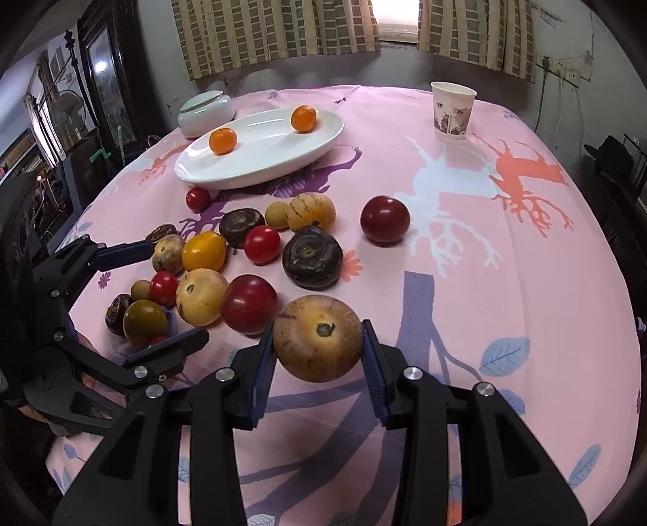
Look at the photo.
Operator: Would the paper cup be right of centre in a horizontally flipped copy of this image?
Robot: no
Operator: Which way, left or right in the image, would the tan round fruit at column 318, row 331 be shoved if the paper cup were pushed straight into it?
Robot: left
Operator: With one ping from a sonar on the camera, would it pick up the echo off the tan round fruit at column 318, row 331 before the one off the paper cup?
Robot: yes
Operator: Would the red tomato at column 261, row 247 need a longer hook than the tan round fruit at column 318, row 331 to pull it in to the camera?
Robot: yes
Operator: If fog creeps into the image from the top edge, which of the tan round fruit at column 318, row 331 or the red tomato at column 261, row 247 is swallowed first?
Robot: the red tomato
